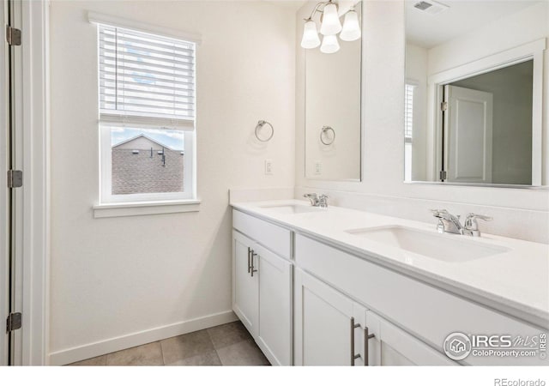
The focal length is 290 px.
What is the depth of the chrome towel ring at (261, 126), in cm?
215.4
